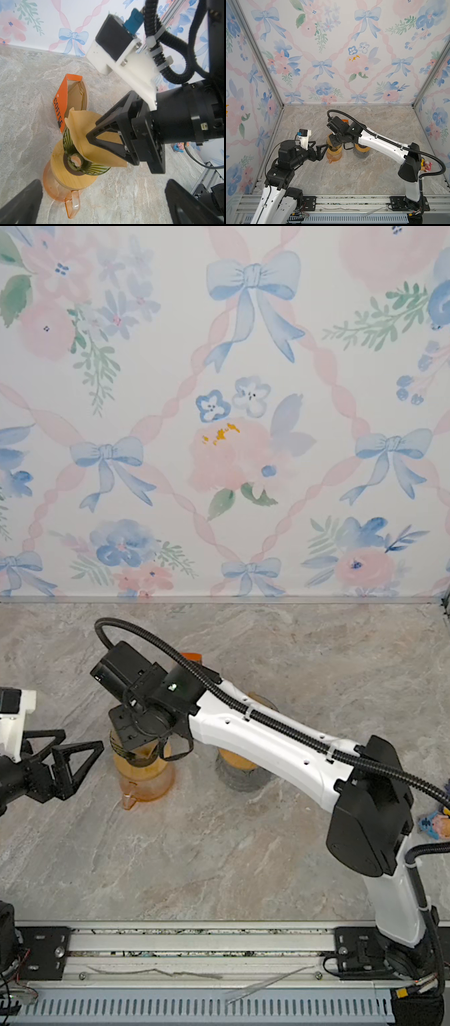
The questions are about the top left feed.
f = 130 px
**remaining TCP advance to the round wooden collar @ (71, 175) in millimeters? No need to be exact.**
about 97 millimeters

**From the fingertips, how far forward (along the gripper axis) is the dark green ribbed dripper @ (93, 168) in millimeters? No need to be exact.**
about 75 millimeters

**Work out how far left or right the round wooden collar @ (71, 175) is from the claw. (in millimeters) No need to be exact.**
left: 58 millimeters

**Would a move to the left bring the gripper in line with the dark green ribbed dripper @ (93, 168)?**
yes

